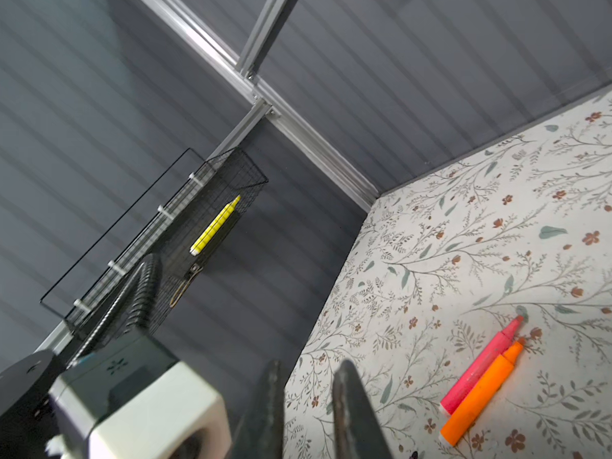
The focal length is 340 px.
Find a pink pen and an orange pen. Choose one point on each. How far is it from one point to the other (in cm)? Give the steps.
Pink pen: at (500, 342), depth ≈ 34.5 cm
Orange pen: at (480, 395), depth ≈ 32.9 cm
Gap in the image plane ≈ 5.0 cm
Depth gap = 34.5 - 32.9 = 1.6 cm
Straight-line distance = √(gap in the image plane² + depth gap²) = √(5.0² + 1.6²) = 5.2 cm
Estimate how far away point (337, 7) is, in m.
0.636
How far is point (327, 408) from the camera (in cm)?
7.3
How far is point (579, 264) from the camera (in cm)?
34.5
